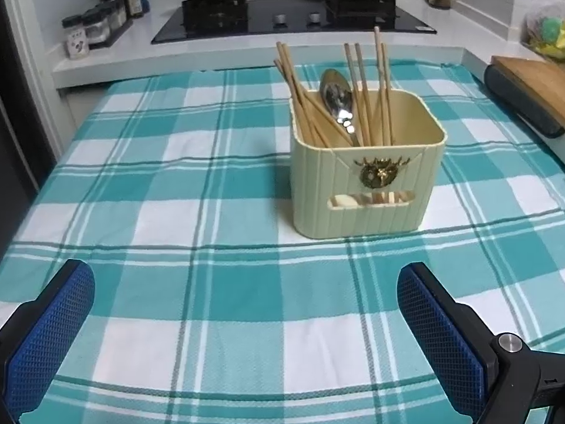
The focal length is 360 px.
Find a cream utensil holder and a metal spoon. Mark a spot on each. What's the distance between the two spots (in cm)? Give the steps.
Cream utensil holder: at (336, 184), depth ≈ 35.1 cm
Metal spoon: at (333, 88), depth ≈ 40.8 cm
Offset across the image ≈ 10.7 cm
Depth offset = 40.8 - 35.1 = 5.7 cm
Distance = sqrt(offset across the image^2 + depth offset^2) = sqrt(10.7^2 + 5.7^2) = 12.1 cm
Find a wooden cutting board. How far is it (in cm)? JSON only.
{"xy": [551, 88], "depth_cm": 50.7}
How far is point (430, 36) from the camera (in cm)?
80.9
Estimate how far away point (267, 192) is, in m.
0.471
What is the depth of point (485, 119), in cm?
57.6
